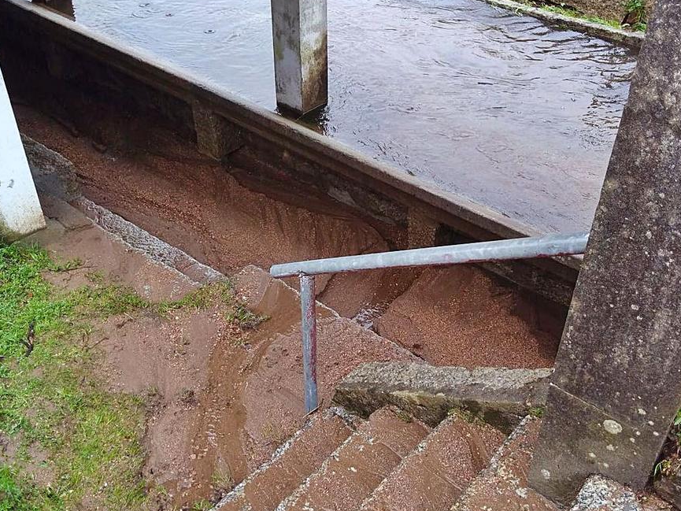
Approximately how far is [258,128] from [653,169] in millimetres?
6223

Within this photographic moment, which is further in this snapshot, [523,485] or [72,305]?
[72,305]

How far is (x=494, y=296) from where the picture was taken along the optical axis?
5884 mm

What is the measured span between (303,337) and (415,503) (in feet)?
3.58

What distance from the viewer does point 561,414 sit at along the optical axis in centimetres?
197

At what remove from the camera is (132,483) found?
3.74 metres

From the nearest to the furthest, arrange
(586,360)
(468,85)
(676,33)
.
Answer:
1. (676,33)
2. (586,360)
3. (468,85)

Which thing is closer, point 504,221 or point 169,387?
point 169,387

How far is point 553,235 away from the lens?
201 centimetres

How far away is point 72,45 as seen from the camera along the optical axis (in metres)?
8.97

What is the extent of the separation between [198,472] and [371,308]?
2.63 metres

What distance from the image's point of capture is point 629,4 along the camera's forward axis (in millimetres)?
8771

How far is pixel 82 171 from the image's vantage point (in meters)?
8.19

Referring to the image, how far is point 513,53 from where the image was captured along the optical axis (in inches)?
319

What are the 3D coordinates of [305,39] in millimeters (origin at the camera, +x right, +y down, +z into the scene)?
(-345, -2167, 6703)

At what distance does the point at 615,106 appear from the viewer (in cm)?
703

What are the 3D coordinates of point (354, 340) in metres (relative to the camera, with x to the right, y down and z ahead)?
(0.10, 0.59, 4.62)

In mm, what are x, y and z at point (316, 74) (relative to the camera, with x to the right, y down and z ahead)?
(-245, -1899, 6992)

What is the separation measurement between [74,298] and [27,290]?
375mm

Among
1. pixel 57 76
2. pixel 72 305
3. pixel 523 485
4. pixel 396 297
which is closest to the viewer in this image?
pixel 523 485

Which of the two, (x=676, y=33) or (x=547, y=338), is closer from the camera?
(x=676, y=33)

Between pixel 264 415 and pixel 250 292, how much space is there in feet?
3.66

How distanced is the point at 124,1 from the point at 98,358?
741 centimetres
